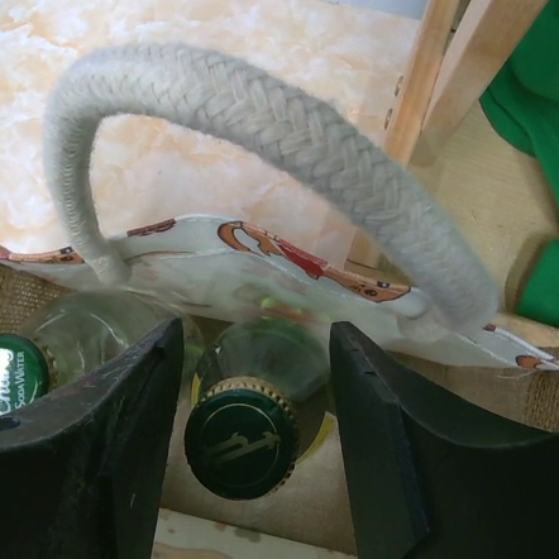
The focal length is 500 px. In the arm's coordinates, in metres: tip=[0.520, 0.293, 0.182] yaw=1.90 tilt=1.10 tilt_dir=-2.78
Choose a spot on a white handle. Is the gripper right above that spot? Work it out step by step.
White handle: at (209, 91)
Spot straight below the gripper: (265, 336)
Gap right in the picture ≈ 0.003 m
Gap up in the picture ≈ 0.017 m
Picture right, in the arm's axes = (cos(yaw), sin(yaw)) = (cos(1.90), sin(1.90)) = (-0.323, 0.946)
Picture up, in the arm's axes = (-sin(yaw), cos(yaw)) = (-0.946, -0.323)
Move = gap right × picture right + gap up × picture up = 0.003 × (-0.323, 0.946) + 0.017 × (-0.946, -0.323) = (-0.017, -0.003) m
Target = tip + move = (0.520, 0.293) + (-0.017, -0.003) = (0.503, 0.290) m
Distance to move = √((-0.017)² + (-0.003)²) = 0.017 m
Lined up (within 0.02 m)? 0.017 < 0.02, so yes
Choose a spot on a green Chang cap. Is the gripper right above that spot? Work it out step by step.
Green Chang cap: at (242, 425)
Spot straight below the gripper: (265, 336)
Gap right in the picture ≈ -0.001 m
Gap up in the picture ≈ -0.025 m
Picture right, in the arm's axes = (cos(yaw), sin(yaw)) = (cos(1.90), sin(1.90)) = (-0.323, 0.946)
Picture up, in the arm's axes = (-sin(yaw), cos(yaw)) = (-0.946, -0.323)
Move = gap right × picture right + gap up × picture up = -0.001 × (-0.323, 0.946) + (-0.025) × (-0.946, -0.323) = (0.024, 0.007) m
Target = tip + move = (0.520, 0.293) + (0.024, 0.007) = (0.544, 0.300) m
Distance to move = √(0.024² + 0.007²) = 0.025 m
Lined up (within 0.02 m)? 0.025 ≥ 0.02, so no
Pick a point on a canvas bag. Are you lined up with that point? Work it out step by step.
Canvas bag: at (220, 268)
Spot straight below the gripper: (265, 336)
Gap right in the picture ≈ -0.020 m
Gap up in the picture ≈ 0.029 m
Picture right, in the arm's axes = (cos(yaw), sin(yaw)) = (cos(1.90), sin(1.90)) = (-0.323, 0.946)
Picture up, in the arm's axes = (-sin(yaw), cos(yaw)) = (-0.946, -0.323)
Move = gap right × picture right + gap up × picture up = -0.020 × (-0.323, 0.946) + 0.029 × (-0.946, -0.323) = (-0.021, -0.028) m
Target = tip + move = (0.520, 0.293) + (-0.021, -0.028) = (0.499, 0.265) m
Distance to move = √((-0.021)² + (-0.028)²) = 0.035 m
Lined up (within 0.02 m)? 0.035 ≥ 0.02, so no
